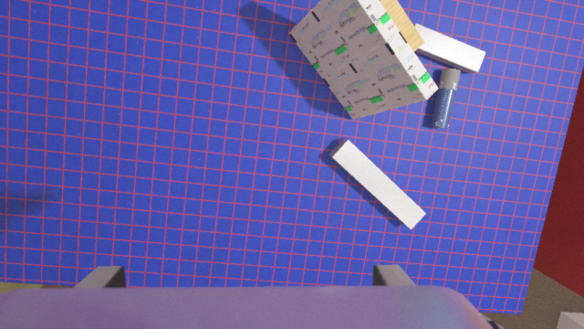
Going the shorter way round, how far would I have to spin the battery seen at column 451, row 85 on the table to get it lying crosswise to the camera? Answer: approx. 81°
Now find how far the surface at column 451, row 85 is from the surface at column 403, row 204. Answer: approx. 154 mm
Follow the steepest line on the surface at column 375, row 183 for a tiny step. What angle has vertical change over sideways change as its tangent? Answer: approx. 0°
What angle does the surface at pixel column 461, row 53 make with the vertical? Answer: approx. 90°
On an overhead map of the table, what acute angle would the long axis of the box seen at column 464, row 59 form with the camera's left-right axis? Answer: approx. 19°
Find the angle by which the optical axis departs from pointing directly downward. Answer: approx. 12°
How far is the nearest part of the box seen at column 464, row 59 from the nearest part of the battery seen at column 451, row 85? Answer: approx. 5 mm
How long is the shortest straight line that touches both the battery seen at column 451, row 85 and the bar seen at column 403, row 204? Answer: approx. 84 mm
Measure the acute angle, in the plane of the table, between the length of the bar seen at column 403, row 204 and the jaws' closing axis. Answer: approx. 42°
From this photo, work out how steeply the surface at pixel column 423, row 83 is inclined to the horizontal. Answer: approx. 17°
